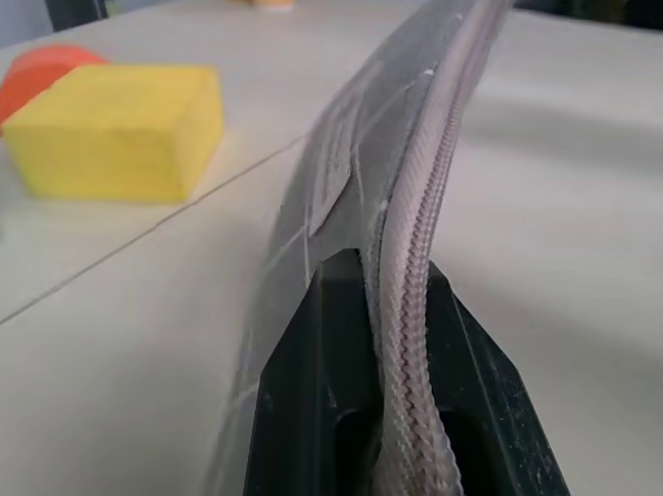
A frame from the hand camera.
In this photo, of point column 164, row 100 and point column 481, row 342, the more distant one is point column 164, row 100.
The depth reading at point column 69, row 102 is 29.0 cm.
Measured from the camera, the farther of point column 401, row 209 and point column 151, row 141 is point column 151, row 141.
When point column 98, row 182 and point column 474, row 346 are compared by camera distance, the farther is point column 98, row 182.
